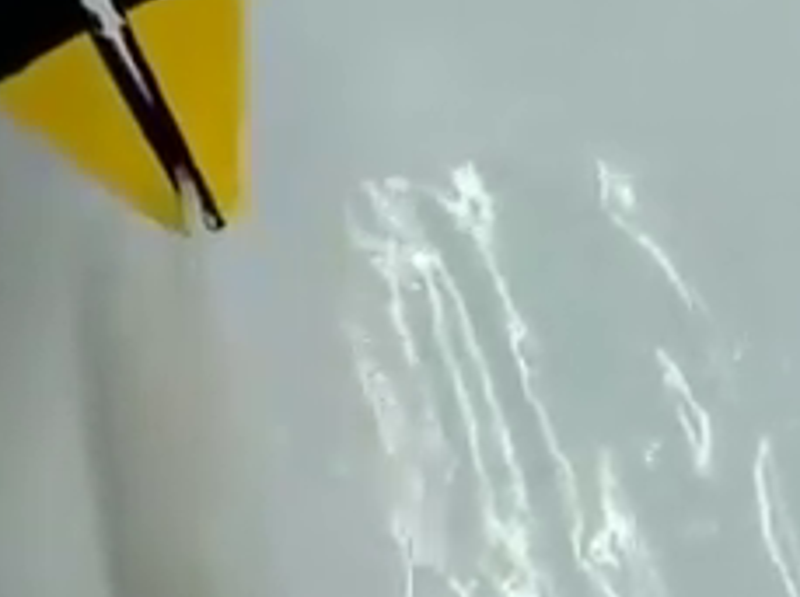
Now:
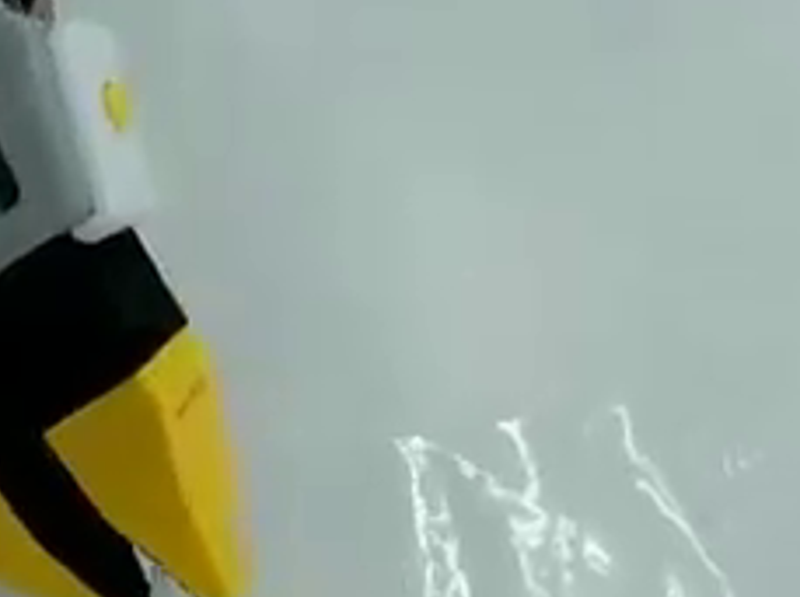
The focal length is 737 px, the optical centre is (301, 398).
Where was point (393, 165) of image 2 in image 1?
out of view
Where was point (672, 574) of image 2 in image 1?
[646, 360]
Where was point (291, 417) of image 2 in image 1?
[268, 165]
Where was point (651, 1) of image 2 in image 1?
out of view
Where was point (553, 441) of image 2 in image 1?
[531, 218]
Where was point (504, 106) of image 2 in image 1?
out of view
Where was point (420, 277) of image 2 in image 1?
[407, 59]
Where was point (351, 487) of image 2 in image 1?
[324, 233]
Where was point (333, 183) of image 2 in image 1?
out of view
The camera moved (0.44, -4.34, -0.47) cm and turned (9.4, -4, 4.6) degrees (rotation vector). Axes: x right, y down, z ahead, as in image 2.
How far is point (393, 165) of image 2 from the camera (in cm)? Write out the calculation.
Match in image 1: out of view, so can't triangulate
Depth ≈ 31.7 cm
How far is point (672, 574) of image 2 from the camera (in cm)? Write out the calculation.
Match in image 1: (646, 360)
Lens distortion: too large to triangulate
Depth ≈ 21.2 cm
